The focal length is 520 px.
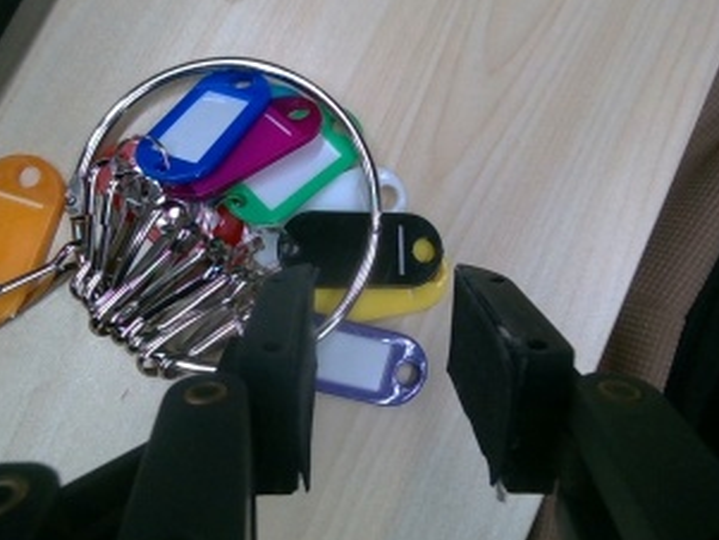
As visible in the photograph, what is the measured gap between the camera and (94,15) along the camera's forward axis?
0.477 ft

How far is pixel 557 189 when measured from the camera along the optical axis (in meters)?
0.168

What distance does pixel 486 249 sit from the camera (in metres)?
0.163

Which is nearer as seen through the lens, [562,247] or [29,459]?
[29,459]

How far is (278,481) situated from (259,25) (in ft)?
0.433

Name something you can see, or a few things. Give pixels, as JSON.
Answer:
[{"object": "key ring", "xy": [228, 213]}]

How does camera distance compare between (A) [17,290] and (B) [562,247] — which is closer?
(A) [17,290]

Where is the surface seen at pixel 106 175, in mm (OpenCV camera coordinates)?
(-66, -24, 131)

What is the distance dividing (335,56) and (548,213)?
8.2cm

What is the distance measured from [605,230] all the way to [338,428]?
0.346ft

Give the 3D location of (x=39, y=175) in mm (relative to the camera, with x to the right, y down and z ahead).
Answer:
(-89, -26, 139)

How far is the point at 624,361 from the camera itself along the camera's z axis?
0.740 feet

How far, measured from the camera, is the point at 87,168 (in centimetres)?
13.8

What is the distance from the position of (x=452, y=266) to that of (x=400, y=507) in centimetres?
7.3

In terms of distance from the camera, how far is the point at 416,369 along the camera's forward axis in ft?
0.503

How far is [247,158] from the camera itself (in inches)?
5.30

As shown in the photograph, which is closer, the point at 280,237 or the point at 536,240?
the point at 280,237

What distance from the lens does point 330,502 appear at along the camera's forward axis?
5.86 inches
